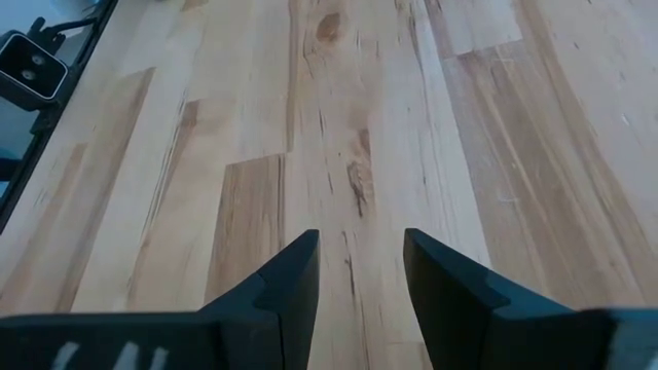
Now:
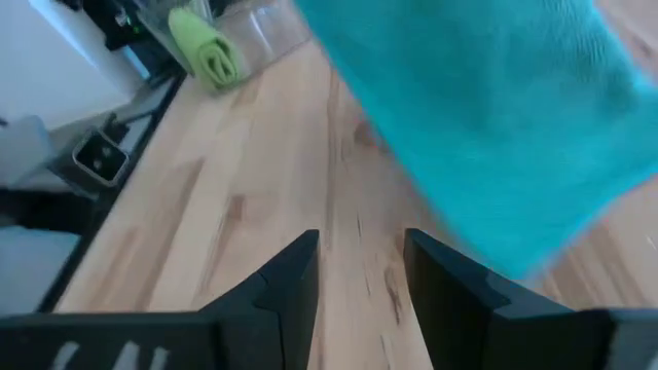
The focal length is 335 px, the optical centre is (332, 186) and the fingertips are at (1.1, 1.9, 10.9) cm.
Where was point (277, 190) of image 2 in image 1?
[234, 93]
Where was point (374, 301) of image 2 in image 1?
[337, 197]
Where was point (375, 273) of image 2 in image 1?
[338, 169]
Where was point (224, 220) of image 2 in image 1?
[178, 130]
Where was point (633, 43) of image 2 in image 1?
out of view
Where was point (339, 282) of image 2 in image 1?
[300, 180]
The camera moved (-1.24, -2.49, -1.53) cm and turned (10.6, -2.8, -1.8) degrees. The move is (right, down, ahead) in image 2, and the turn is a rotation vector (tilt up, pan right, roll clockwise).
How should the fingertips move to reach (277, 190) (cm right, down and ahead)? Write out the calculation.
Same point in image 1: (234, 93)
Lens distortion: small
With the camera's turn undone = (234, 93) rotated by (-10.6, 2.8, 1.8) degrees = (256, 155)
Shift in y = 155 - 190 = -35 px
Pixels from centre = 155 - 186 = -31 px
Depth = (focal length × move down - pixels from centre × move ahead) / shift = (335 × (-2.49) - (-31) × (-1.53)) / (-35) = (-834.15 - 47.43) / (-35) = -881.58 / (-35) = 25.2 cm
Right of the camera = (x - centre x) × depth / focal length = (277 - 332) × 25.2 / 335 = -4.1 cm
Down from the camera = (y - centre y) × depth / focal length = (190 - 186) × 25.2 / 335 = 0.3 cm
Offset = (right, down, depth) - fingertips = (-4.1, 0.3, 25.2) - (1.1, 1.9, 10.9) = (-5.2, -1.6, 14.3) cm
Between the fingers? no
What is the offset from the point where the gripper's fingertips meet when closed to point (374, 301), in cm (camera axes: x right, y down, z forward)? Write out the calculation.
Same point in image 1: (337, 197)
Lens distortion: small
With the camera's turn undone = (337, 197) rotated by (-10.6, 2.8, 1.8) degrees = (352, 261)
Shift in y = 261 - 301 = -40 px
Pixels from centre = 261 - 186 = 75 px
Depth = (focal length × move down - pixels from centre × move ahead) / shift = (335 × (-2.49) - 75 × (-1.53)) / (-40) = (-834.15 - (-114.75)) / (-40) = -719.4 / (-40) = 18.0 cm
Right of the camera = (x - centre x) × depth / focal length = (374 - 332) × 18.0 / 335 = 2.3 cm
Down from the camera = (y - centre y) × depth / focal length = (301 - 186) × 18.0 / 335 = 6.2 cm
Offset = (right, down, depth) - fingertips = (2.3, 6.2, 18.0) - (1.1, 1.9, 10.9) = (1.2, 4.3, 7.1) cm
Between the fingers? no
